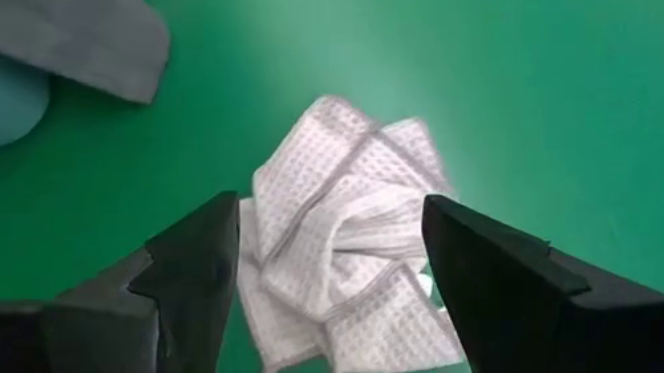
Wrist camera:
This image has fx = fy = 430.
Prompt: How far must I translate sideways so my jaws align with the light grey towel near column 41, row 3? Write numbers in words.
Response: Left: eighteen centimetres.

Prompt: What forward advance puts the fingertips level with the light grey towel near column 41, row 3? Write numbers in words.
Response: Twenty centimetres.

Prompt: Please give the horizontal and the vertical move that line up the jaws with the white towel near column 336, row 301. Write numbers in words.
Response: Right: two centimetres, down: fourteen centimetres.

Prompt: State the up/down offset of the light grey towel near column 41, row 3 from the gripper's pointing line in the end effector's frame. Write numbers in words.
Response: Up: four centimetres.

